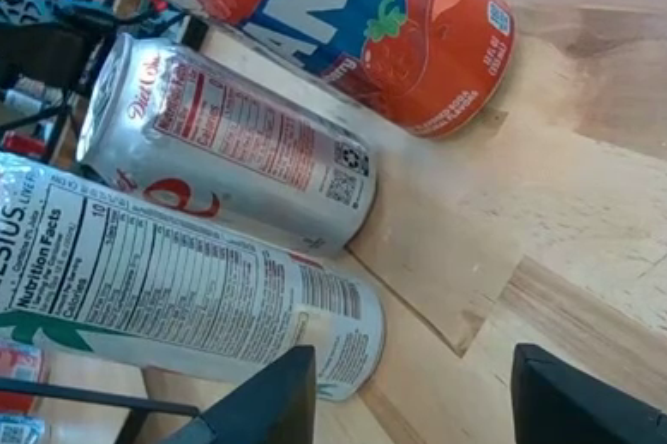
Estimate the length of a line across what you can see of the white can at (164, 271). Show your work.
True size: about 5.3 cm
Edge pixels: (133, 364), (183, 216)
Size in the image = sqrt((183 - 133)^2 + (364 - 216)^2) = 156 px
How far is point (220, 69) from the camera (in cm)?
22.9
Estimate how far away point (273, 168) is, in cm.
23.7
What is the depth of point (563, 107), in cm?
20.1
